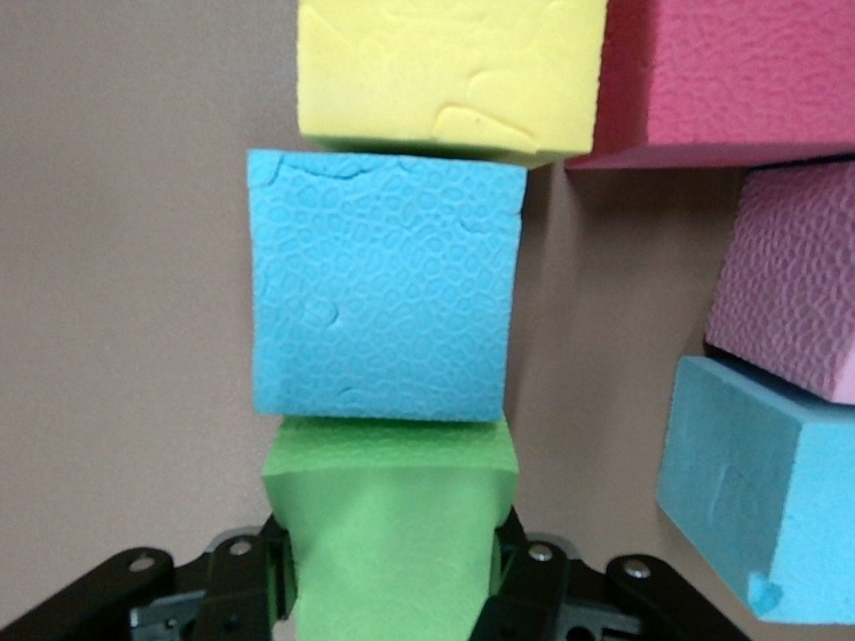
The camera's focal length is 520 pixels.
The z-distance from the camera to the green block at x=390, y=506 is 122 mm.
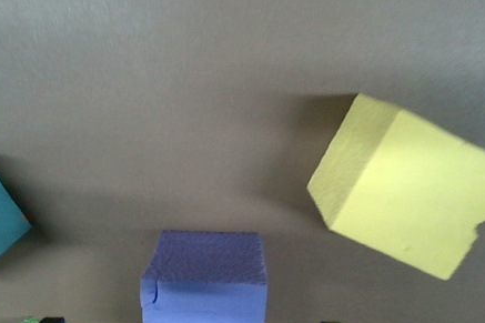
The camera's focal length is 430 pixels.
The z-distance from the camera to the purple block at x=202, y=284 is 202 mm.
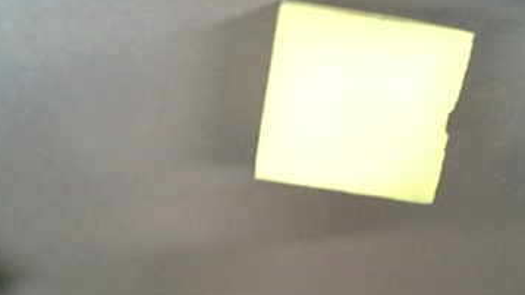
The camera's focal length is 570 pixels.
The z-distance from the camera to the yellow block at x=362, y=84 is 185 mm.
